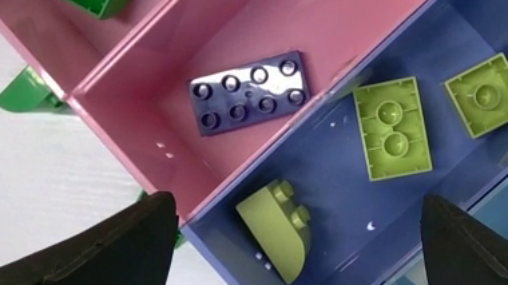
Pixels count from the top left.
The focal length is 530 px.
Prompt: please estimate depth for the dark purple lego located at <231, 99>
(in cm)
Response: 27.7 centimetres

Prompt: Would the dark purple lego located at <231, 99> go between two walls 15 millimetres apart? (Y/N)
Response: N

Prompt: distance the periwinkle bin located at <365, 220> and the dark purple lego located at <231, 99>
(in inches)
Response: 3.8 inches

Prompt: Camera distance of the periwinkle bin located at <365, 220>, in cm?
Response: 28.2 centimetres

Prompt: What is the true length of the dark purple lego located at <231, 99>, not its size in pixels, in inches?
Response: 2.4 inches

